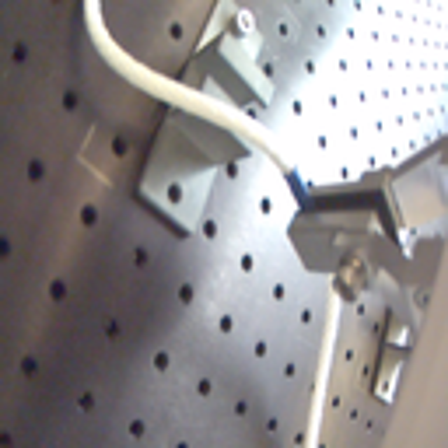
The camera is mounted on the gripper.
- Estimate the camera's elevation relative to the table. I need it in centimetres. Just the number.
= 13.8
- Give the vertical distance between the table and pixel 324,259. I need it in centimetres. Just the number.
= 5.5
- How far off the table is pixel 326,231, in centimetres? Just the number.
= 6.1
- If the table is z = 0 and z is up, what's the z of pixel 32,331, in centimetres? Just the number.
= 0.0
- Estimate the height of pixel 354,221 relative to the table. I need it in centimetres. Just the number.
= 7.1
